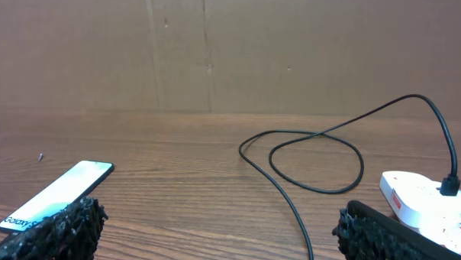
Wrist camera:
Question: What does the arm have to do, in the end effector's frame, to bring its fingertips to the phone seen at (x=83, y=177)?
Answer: 240 millimetres left, 187 millimetres down, 265 millimetres forward

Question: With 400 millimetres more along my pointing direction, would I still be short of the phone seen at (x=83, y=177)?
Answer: no

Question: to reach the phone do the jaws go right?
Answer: no

